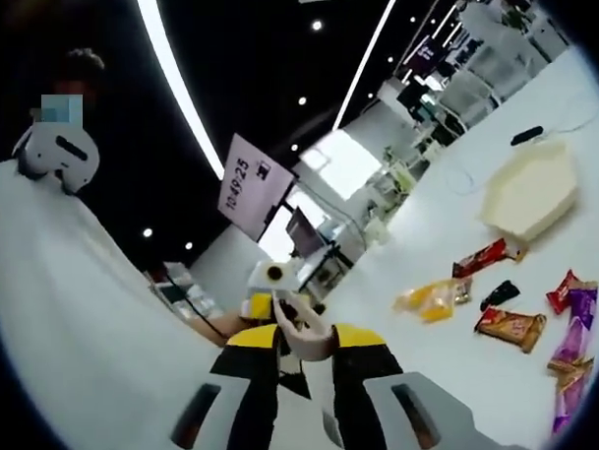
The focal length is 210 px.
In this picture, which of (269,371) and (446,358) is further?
(446,358)

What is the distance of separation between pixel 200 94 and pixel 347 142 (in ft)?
13.48

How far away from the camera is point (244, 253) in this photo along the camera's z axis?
435.9cm

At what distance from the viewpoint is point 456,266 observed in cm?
24.8

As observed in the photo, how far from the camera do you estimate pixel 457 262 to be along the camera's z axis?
26.7cm

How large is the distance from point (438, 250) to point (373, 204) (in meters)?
4.79

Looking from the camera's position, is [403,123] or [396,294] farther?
[403,123]

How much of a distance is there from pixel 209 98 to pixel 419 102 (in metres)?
3.51

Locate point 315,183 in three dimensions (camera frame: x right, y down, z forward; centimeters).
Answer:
(38.5, -102.0, 507.5)

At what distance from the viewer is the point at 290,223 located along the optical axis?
3.721ft

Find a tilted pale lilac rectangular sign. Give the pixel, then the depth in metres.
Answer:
[254,185], 0.956 metres

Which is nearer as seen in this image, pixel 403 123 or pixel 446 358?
pixel 446 358

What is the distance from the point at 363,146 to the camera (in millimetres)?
5011

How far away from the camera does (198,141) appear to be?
2.04 meters

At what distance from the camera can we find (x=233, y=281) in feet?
13.89

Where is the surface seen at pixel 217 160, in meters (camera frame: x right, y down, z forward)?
(-1.124, -0.879, 2.619)

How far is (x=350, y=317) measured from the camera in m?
0.46

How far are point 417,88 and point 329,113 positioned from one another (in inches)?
94.36
